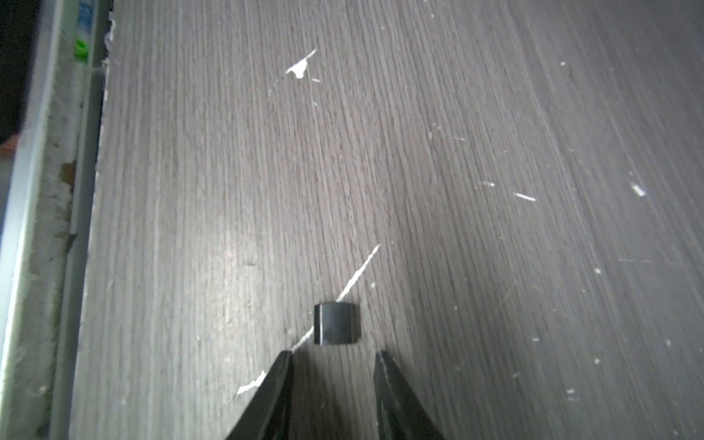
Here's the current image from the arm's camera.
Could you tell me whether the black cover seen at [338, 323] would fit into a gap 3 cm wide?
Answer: Yes
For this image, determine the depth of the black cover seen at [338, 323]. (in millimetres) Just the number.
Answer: 96
